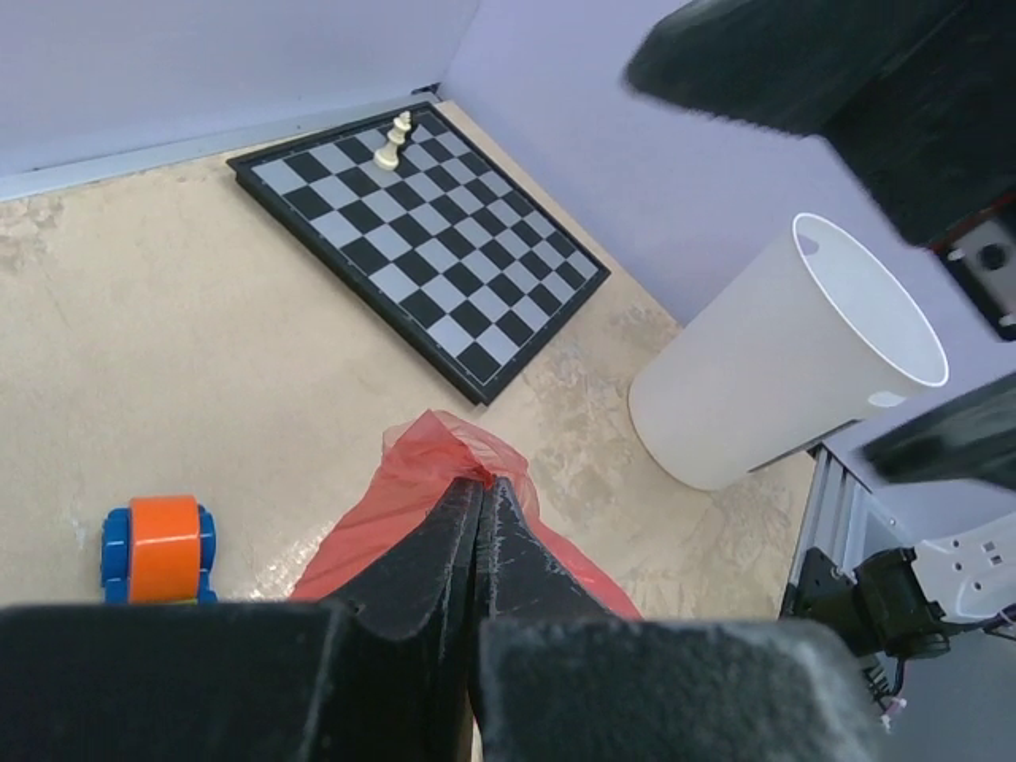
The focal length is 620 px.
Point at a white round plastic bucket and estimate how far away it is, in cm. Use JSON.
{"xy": [816, 342], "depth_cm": 49.9}
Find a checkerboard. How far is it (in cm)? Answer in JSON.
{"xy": [438, 242], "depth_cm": 63.3}
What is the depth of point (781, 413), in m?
0.55
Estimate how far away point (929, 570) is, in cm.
51.8
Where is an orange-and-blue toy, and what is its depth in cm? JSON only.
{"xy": [161, 538], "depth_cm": 32.3}
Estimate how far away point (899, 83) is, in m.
0.14
